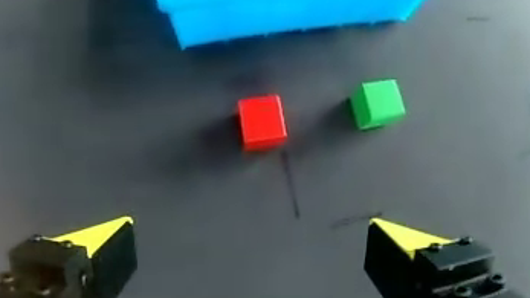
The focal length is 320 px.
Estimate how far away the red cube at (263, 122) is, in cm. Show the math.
Physical size ≈ 2.8 cm
Edge pixels: (241, 126), (282, 119)
Apparent size = sqrt((282 - 241)^2 + (126 - 119)^2) = 42 px
Depth = focal length * physical size / apparent size = 320 * 2.8 / 42 = 21.3 cm
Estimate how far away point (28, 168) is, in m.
0.231
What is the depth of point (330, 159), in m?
0.241
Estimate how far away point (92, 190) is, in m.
0.229
